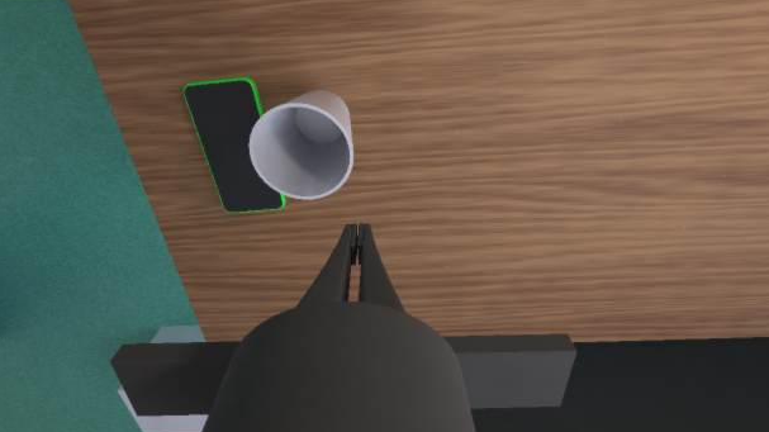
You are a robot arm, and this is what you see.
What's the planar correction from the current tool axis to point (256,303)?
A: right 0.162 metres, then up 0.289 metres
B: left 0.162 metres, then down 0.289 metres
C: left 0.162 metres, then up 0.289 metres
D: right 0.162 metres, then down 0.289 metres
B: left 0.162 metres, then down 0.289 metres
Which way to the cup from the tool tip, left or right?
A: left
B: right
A: left
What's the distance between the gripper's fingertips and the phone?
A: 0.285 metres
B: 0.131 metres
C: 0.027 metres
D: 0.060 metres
A: 0.285 metres
